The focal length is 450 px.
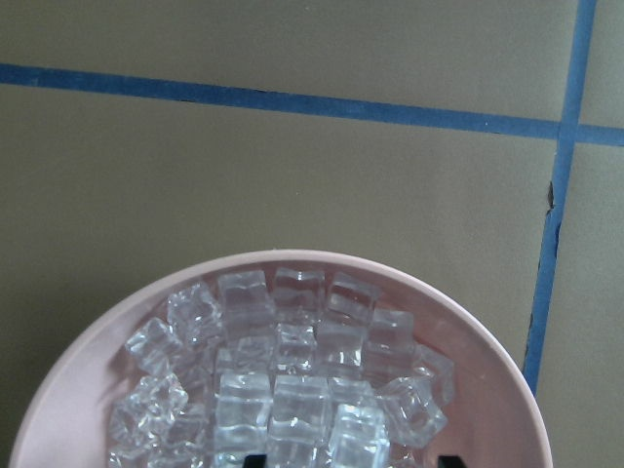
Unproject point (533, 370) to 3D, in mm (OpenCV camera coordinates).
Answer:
(133, 83, 271)

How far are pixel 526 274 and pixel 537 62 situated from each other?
0.391 ft

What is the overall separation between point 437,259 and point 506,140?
0.077m

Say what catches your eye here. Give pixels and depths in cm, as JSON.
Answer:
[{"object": "ice", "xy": [292, 390], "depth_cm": 20.4}]

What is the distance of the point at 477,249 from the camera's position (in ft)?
0.850

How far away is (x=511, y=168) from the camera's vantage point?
0.255 m

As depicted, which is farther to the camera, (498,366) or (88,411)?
(88,411)

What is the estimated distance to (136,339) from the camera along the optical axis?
0.649 feet

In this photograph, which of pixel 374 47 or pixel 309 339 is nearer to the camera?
pixel 309 339

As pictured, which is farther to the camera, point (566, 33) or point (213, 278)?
point (566, 33)

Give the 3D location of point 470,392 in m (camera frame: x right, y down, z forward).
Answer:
(0.073, 0.074, 0.209)

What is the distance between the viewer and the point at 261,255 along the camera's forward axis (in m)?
0.154

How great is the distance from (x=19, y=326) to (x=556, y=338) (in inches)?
12.15

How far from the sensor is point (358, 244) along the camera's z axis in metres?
0.255

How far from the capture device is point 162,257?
0.816ft

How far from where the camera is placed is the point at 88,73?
235 mm

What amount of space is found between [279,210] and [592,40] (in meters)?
0.198

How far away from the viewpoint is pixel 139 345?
198 millimetres
